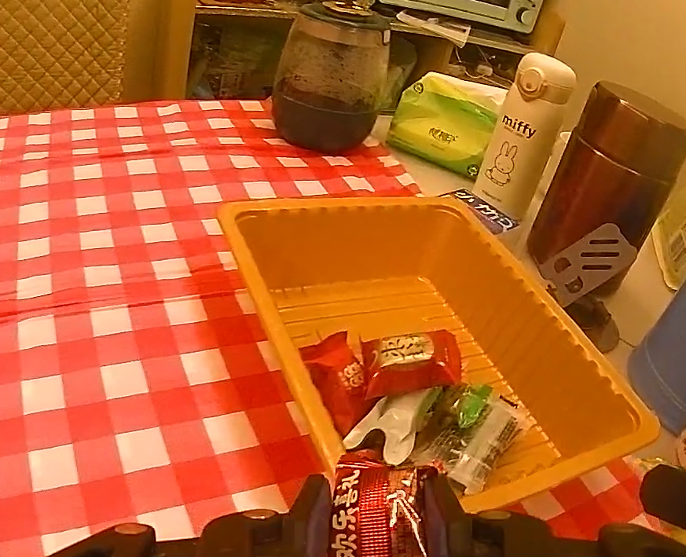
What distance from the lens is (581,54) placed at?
1.277 metres

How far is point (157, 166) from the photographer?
57.3 cm

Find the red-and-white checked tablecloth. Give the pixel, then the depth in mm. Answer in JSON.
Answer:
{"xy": [3, 289], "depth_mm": 393}

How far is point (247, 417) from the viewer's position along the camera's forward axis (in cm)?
35.2

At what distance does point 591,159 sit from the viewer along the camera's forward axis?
507mm

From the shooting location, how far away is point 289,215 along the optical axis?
0.432 meters

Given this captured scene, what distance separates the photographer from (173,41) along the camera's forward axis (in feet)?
3.647

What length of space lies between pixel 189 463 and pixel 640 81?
3.974 feet

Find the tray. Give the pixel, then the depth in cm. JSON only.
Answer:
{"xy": [560, 352], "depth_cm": 38.8}

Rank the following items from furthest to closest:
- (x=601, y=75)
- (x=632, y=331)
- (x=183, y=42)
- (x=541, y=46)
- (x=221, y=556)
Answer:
(x=541, y=46) > (x=601, y=75) > (x=183, y=42) > (x=632, y=331) > (x=221, y=556)

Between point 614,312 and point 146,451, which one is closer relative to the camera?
point 146,451

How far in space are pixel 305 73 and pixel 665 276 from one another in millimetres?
480

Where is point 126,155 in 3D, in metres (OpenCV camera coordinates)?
(-0.225, -0.131, 0.573)

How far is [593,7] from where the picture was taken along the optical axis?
3.966ft

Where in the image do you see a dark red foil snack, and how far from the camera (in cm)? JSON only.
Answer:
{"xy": [376, 540], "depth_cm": 12.3}

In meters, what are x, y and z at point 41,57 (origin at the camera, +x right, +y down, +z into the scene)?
(-0.636, -0.480, 1.062)

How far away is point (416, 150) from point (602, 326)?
32.3 centimetres

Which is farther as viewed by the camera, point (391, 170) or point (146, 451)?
point (391, 170)

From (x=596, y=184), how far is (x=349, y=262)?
245 mm

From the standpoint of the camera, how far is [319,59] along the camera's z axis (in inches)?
23.99
